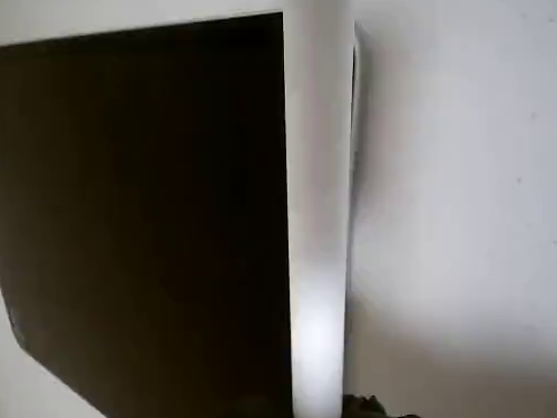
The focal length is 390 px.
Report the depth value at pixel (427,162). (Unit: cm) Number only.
13
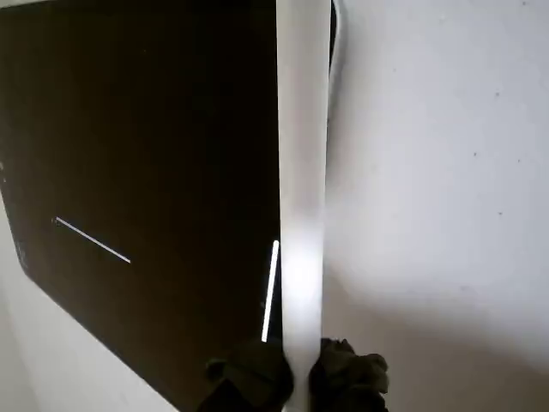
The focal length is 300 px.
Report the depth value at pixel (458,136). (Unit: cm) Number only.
10
